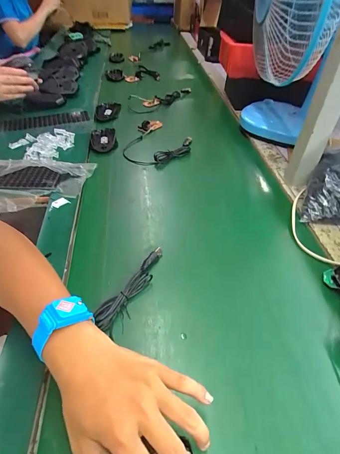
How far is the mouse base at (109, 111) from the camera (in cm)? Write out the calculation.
Endpoints: (95, 112), (120, 112)
True size ≈ 7.1 cm
Apparent size = 120 - 95 = 25 px
Focal length ≈ 280 px
Depth = focal length × true size / apparent size = 280 × 7.1 / 25 = 79.5 cm
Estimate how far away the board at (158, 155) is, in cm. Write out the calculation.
Endpoints: (123, 149), (190, 149)
True size ≈ 16.6 cm
Apparent size = 190 - 123 = 67 px
Depth = focal length × true size / apparent size = 280 × 16.6 / 67 = 69.4 cm
